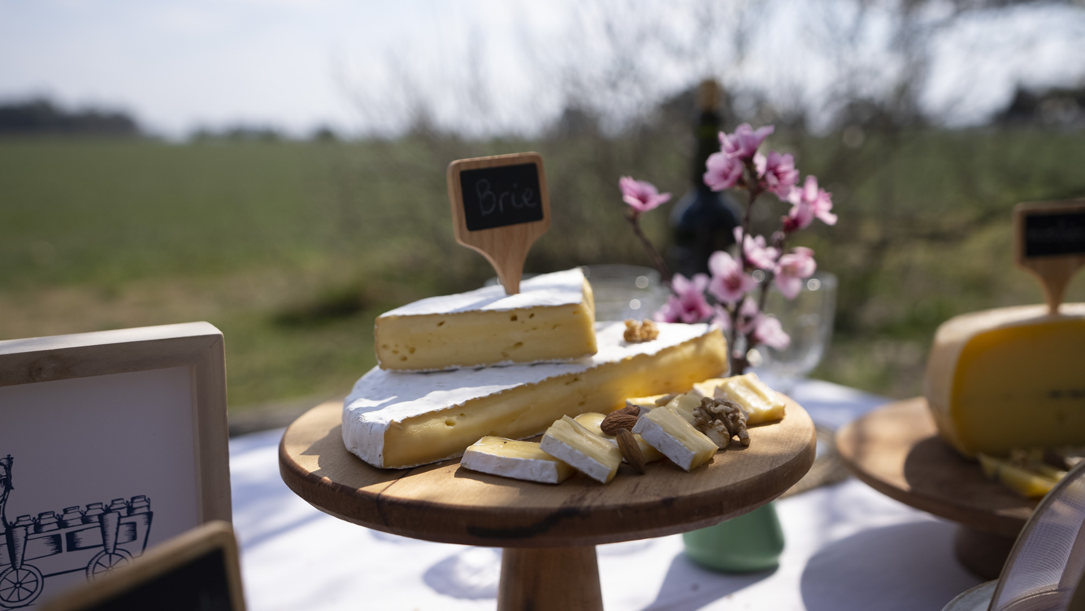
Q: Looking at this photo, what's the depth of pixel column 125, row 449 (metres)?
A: around 0.514 m
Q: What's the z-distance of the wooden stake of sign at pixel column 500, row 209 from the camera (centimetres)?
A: around 60.5 cm
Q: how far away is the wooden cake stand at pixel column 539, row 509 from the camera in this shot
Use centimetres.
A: around 43.4 cm
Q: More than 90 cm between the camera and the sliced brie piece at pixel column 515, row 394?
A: no
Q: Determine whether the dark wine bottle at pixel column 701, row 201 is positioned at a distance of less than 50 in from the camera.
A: yes
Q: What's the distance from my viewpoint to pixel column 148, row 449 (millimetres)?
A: around 520 mm
